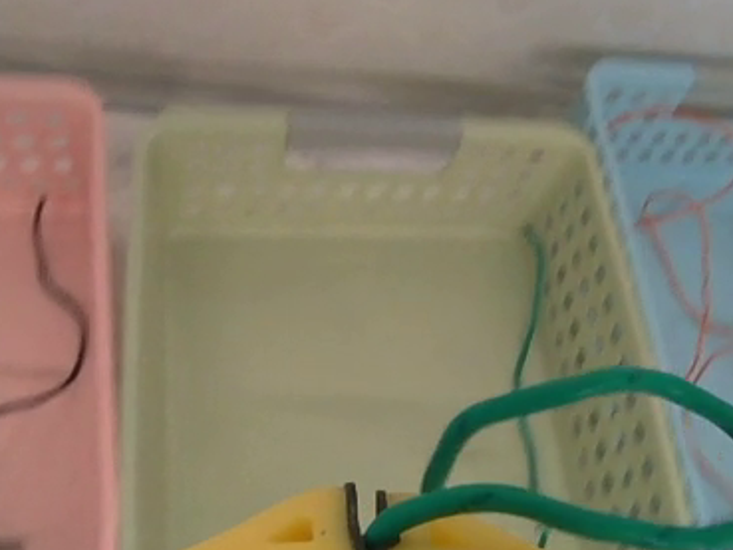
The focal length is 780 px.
In the real scene, pixel (598, 118) and pixel (298, 90) are separated by 180 mm, point to point.
In this image, the depth of pixel (455, 380) is roughly 389 mm.
In this image, the depth of pixel (298, 90) is roughly 464 mm.
From where the picture was taken, pixel (718, 26) is about 417 mm away.
The extra depth of pixel (451, 52) over pixel (598, 118) is 63 mm.
Relative to the camera, pixel (48, 136) sits at a depth of 342 mm.
